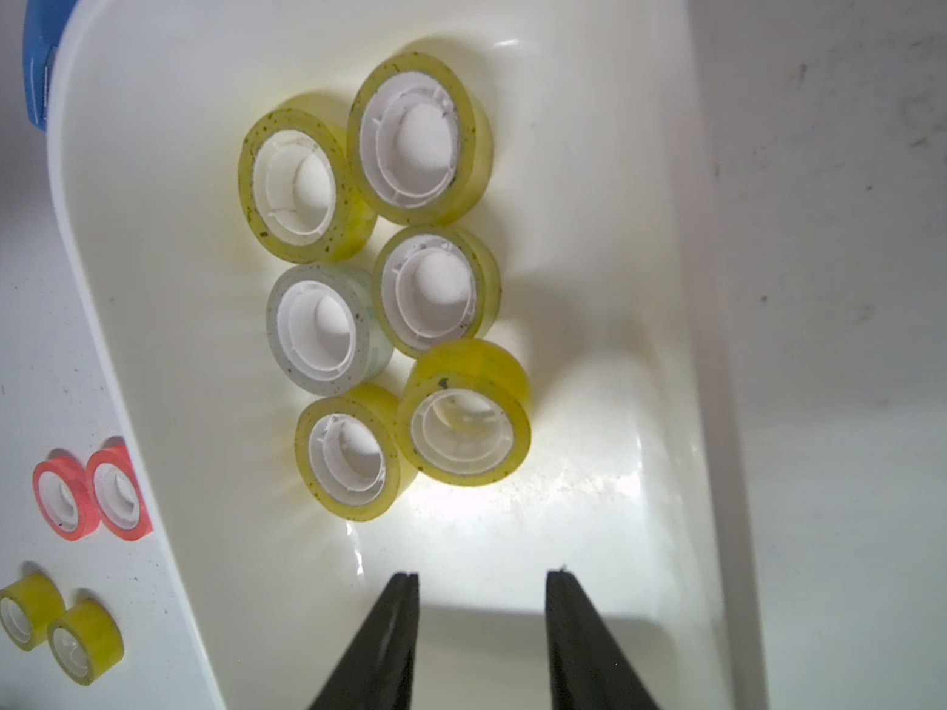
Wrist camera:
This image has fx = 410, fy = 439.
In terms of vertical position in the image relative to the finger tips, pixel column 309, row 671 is further down.
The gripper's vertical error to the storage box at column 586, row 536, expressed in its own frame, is 0.036 m down.
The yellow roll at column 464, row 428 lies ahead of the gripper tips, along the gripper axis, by 0.059 m.
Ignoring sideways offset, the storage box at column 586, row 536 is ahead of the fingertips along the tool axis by 0.047 m.
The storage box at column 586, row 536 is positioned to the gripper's right.
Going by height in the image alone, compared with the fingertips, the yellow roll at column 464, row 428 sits higher.
